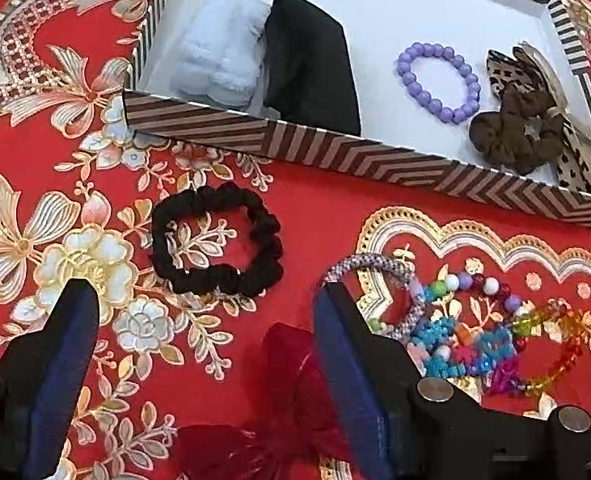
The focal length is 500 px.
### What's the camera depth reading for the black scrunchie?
0.252 m

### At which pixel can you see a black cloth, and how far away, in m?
(312,72), 0.255 m

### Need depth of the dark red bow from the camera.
0.203 m

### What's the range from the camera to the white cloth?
0.255 m

